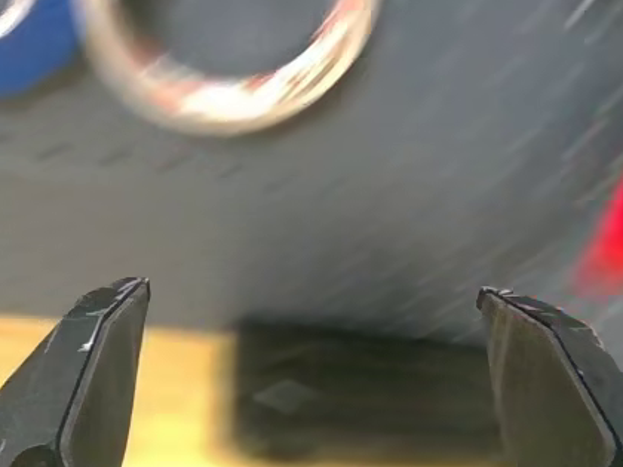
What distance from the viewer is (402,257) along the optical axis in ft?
1.033

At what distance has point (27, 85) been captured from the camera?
21.6cm

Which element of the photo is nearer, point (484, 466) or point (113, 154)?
point (113, 154)

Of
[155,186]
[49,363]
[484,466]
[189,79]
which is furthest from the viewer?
[484,466]

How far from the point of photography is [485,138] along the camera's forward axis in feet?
0.859

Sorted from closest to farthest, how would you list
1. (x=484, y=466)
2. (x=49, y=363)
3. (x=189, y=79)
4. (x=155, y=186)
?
(x=49, y=363) < (x=189, y=79) < (x=155, y=186) < (x=484, y=466)

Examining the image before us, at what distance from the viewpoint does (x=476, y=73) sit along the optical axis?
0.781 feet

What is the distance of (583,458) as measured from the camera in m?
0.085

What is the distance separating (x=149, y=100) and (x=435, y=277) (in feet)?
0.622

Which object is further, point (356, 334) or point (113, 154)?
point (356, 334)

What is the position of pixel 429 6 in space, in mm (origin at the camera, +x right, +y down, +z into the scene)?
(41, -80, 217)

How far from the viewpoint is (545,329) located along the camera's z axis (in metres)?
0.101

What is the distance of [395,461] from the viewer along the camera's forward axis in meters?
0.313

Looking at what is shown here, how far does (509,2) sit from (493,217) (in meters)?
0.110

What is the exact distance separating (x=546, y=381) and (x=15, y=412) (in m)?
0.082

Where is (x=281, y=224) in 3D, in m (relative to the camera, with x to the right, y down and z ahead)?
(-0.015, -0.004, 0.291)

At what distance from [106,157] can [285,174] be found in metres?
0.079

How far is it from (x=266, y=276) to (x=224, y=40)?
0.140 meters

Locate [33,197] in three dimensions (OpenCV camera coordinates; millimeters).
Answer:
(-130, -17, 268)

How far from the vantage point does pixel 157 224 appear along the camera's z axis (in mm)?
285

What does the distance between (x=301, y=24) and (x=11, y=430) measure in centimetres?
17.6

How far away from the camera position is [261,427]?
0.987ft

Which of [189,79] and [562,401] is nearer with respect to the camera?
[562,401]
